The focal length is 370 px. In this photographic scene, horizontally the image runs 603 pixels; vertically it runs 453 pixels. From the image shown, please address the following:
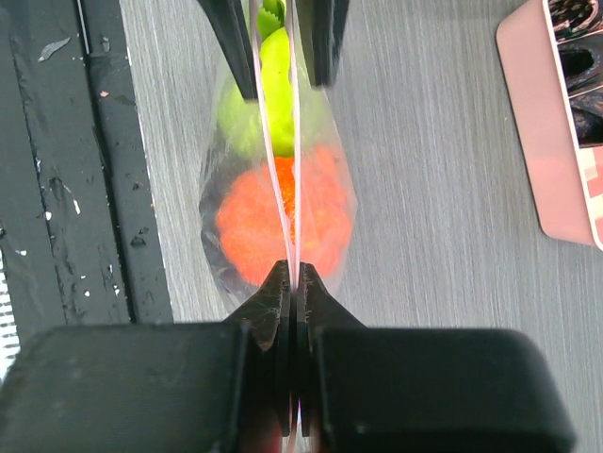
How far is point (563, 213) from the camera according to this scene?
43.9 cm

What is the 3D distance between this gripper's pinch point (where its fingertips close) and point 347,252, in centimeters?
28.7

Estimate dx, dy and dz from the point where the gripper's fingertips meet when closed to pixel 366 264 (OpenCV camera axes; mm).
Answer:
(78, 28, 290)

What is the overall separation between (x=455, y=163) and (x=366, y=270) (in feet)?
0.569

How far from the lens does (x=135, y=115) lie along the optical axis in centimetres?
38.7

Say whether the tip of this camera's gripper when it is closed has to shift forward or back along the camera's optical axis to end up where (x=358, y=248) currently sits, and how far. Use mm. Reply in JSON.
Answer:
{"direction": "forward", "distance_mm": 286}

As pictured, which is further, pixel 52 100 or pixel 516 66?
pixel 516 66

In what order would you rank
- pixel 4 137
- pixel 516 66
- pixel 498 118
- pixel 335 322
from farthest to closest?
1. pixel 498 118
2. pixel 516 66
3. pixel 4 137
4. pixel 335 322

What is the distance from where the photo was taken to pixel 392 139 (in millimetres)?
436

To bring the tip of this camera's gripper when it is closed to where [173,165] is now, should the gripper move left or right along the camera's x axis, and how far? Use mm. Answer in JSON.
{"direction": "left", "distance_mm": 133}

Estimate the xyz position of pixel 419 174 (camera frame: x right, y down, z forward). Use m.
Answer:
(0.142, -0.063, 0.446)

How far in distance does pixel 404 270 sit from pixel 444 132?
0.175 metres

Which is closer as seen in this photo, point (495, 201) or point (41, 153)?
point (41, 153)

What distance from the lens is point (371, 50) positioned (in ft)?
1.388

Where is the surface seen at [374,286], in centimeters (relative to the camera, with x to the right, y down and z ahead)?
(8.6, 7.2, 44.4)

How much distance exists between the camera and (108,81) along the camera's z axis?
38.0 cm

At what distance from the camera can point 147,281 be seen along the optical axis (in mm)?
401

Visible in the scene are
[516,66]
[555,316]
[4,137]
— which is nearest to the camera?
[4,137]

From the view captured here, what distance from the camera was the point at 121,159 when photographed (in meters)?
0.391

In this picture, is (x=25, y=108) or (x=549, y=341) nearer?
(x=25, y=108)

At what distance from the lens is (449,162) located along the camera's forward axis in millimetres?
454

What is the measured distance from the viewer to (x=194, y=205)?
15.51 inches

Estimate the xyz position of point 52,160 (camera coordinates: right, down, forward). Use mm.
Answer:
(-248, -64, 361)

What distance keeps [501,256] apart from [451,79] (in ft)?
0.766

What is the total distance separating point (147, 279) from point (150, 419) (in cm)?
40.5

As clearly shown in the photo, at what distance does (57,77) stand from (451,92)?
43.2 centimetres

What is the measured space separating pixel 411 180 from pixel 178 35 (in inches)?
11.94
